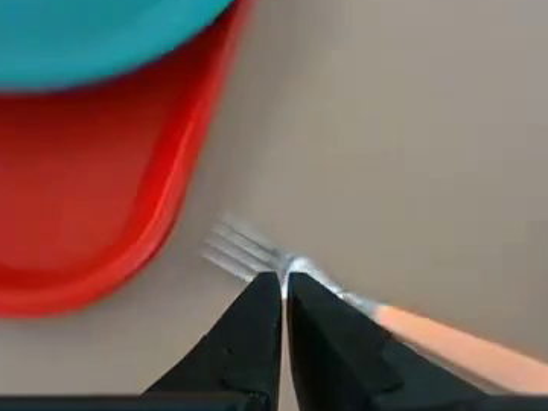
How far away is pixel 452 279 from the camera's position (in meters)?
0.26

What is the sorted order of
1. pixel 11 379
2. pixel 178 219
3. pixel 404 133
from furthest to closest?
pixel 404 133 → pixel 178 219 → pixel 11 379

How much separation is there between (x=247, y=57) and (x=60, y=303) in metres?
0.16

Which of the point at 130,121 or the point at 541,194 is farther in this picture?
the point at 541,194

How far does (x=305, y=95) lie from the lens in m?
0.27

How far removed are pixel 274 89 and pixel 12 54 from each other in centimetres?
13.1

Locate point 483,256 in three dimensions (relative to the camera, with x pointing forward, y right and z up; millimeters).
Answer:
(272, 112, -27)

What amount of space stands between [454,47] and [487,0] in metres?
0.05

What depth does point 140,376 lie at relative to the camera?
0.21 m

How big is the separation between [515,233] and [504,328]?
53 millimetres

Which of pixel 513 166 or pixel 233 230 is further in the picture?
pixel 513 166

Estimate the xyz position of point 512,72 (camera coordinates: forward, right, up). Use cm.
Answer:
(31.5, 14.7, 8.3)

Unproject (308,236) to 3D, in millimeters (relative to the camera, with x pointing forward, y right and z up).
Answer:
(251, 17, -16)

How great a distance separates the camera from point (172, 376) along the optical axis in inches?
2.45

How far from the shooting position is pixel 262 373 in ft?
0.20

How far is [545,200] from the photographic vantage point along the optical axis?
0.29 metres

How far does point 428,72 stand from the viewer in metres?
0.30

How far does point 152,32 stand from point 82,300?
0.13 m

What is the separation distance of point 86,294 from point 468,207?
0.671 feet

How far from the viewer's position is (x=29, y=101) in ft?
0.74

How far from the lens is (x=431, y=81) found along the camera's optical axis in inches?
11.73

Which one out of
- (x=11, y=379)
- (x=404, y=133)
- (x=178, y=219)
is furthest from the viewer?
(x=404, y=133)

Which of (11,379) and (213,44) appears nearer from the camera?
(11,379)
